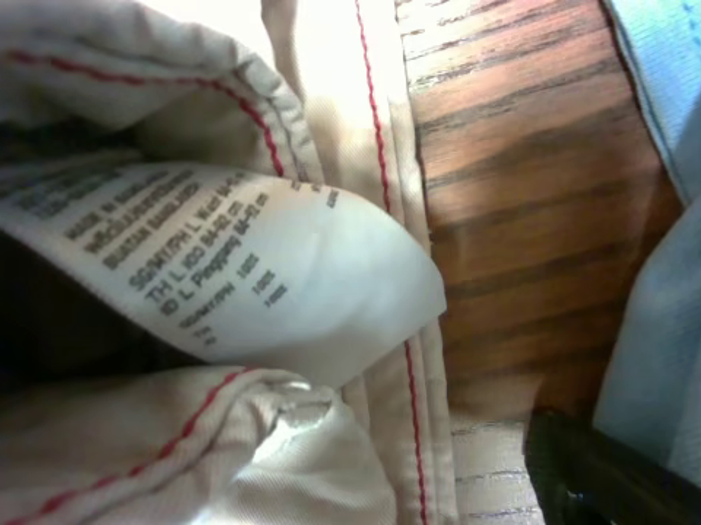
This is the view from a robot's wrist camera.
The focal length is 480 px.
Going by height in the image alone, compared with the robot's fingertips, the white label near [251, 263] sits higher.
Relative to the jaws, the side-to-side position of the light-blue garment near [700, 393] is 2.0 in right.
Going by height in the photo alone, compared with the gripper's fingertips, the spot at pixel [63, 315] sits higher.
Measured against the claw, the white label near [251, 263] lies left.
